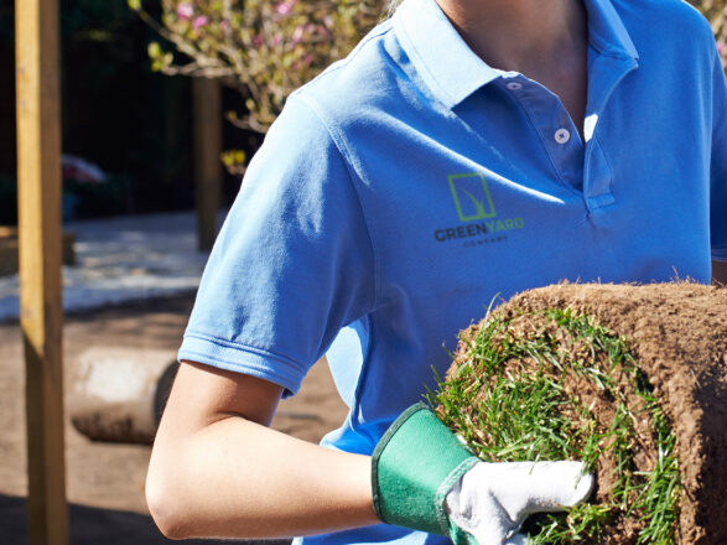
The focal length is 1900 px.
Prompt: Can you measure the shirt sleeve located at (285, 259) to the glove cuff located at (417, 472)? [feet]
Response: around 0.7 feet

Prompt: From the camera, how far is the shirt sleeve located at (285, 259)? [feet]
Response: around 4.6 feet

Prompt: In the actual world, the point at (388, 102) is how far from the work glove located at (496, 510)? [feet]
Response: around 1.2 feet

